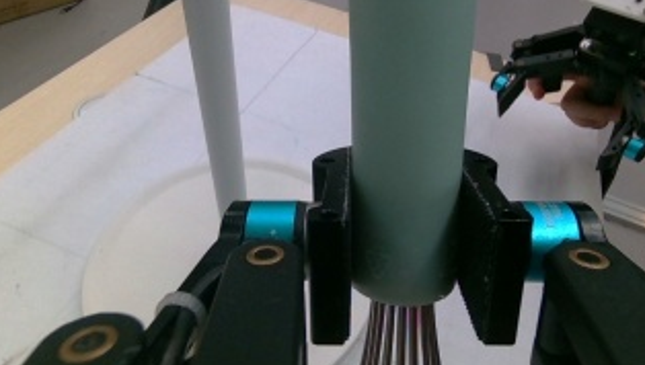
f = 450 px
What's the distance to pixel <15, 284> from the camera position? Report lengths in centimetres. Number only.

32.7

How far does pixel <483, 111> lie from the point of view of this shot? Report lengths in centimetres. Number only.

51.0

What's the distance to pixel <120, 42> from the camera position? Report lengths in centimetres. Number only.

55.4

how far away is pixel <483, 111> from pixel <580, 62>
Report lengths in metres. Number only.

0.155

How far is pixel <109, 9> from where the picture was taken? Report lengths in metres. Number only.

1.744

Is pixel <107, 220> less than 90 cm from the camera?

yes

